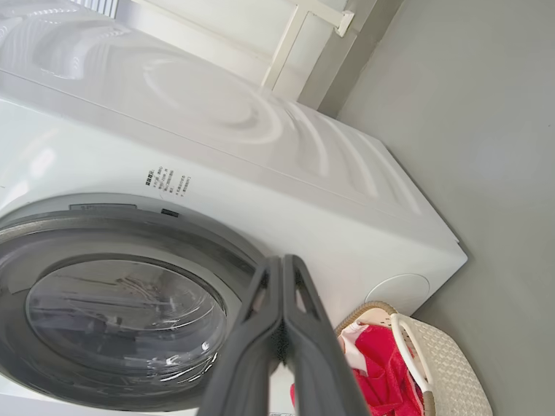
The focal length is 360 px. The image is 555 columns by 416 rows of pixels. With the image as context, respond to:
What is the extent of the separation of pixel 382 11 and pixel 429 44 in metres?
0.277

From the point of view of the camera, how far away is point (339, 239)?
490 millimetres

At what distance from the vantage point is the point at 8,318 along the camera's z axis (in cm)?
48.9

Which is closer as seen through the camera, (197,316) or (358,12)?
(197,316)

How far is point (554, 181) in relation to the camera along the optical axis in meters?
0.483

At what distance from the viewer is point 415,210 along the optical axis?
591 millimetres

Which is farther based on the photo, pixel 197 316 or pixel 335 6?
pixel 335 6

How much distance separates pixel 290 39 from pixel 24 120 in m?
0.967

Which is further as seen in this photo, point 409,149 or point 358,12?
point 358,12

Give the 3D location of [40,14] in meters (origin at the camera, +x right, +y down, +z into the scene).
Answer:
(-0.369, -0.301, 0.537)

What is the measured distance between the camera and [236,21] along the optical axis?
1164 millimetres

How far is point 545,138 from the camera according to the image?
51.4cm

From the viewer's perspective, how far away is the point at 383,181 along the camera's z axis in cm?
63.4

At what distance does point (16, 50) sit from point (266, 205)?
0.355m

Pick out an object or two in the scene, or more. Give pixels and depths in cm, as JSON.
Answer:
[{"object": "door", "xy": [118, 310], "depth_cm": 58.3}, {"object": "basket", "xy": [453, 398], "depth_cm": 42.5}]

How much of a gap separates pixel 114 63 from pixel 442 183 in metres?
0.595

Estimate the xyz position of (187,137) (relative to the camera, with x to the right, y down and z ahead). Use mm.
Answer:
(-112, -88, 443)

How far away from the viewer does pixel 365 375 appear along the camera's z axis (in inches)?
21.00
